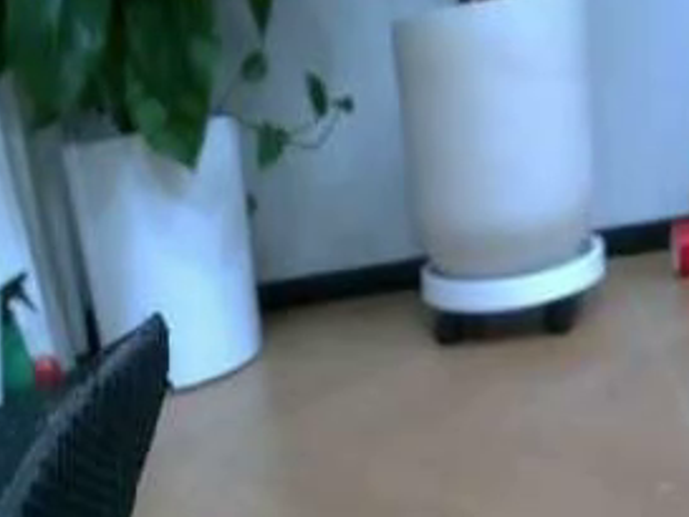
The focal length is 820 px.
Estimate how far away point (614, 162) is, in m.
2.093
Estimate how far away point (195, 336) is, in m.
1.758
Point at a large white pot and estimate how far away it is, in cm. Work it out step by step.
Position in the image: (162, 228)
Edges: (87, 270), (251, 245)
Apparent size = √((251 - 87)² + (270 - 245)²) = 166 px
Real size ≈ 34.9 cm
Depth = focal length · real size / apparent size = 820 · 34.9 / 166 = 172.4 cm
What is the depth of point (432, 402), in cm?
147.0
